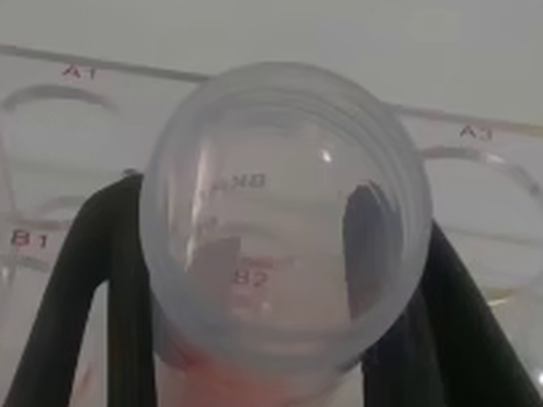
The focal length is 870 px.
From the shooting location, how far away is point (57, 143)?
23.4 cm

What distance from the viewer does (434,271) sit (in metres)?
0.10

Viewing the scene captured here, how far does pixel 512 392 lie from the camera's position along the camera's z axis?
9.0 centimetres

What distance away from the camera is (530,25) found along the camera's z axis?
0.28 meters

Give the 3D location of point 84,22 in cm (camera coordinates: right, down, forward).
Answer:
(-5.6, -5.4, 25.9)

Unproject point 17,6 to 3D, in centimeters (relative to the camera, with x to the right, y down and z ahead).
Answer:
(-7.7, -5.9, 25.9)

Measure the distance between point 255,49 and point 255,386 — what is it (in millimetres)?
176

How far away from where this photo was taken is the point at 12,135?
0.23 meters

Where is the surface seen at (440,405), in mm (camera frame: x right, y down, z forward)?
(17, 21, 90)

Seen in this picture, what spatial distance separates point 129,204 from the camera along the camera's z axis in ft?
0.37

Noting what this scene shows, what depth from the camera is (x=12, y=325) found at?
203 mm

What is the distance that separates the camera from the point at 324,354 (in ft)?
0.31

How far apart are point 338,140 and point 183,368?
3.3 cm

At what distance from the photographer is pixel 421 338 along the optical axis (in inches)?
3.81
